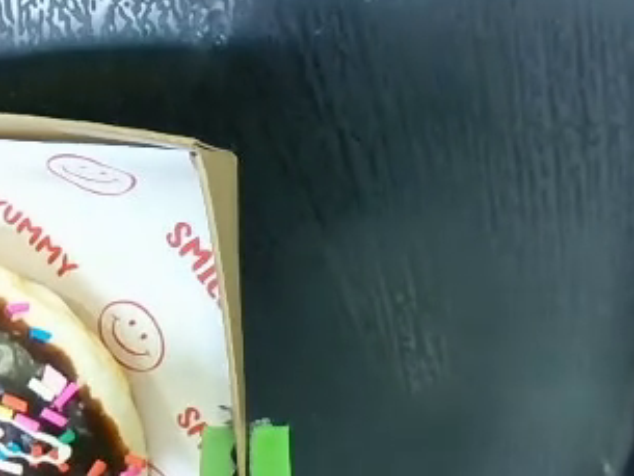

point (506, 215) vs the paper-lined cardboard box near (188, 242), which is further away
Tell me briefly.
Point (506, 215) sits farther back.
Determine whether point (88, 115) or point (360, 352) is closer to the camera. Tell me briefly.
Point (88, 115) is in front.
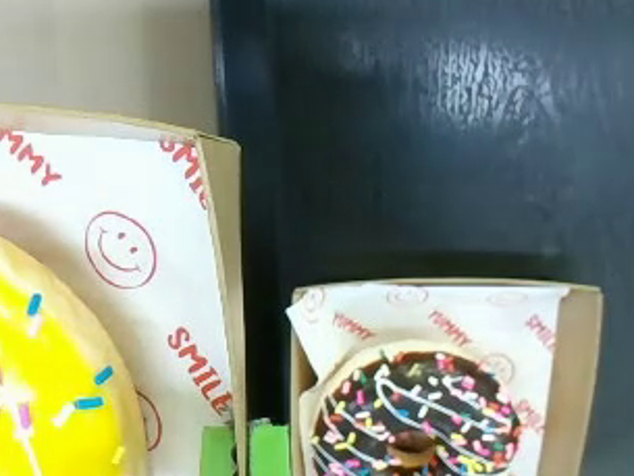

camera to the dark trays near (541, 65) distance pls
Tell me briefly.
0.312 m, roughly.
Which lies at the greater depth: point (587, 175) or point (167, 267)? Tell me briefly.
Point (587, 175) sits farther back.
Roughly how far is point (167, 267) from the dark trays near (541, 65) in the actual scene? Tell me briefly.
0.227 m or so.
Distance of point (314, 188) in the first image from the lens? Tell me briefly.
Looks like 0.190 m.
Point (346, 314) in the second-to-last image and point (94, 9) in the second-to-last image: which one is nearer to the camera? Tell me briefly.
Point (94, 9) in the second-to-last image is closest.
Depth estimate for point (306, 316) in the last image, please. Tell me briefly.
0.313 m or so.
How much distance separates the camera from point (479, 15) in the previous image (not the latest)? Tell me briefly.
It's 0.175 m away.
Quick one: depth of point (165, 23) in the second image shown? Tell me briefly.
0.320 m or so.
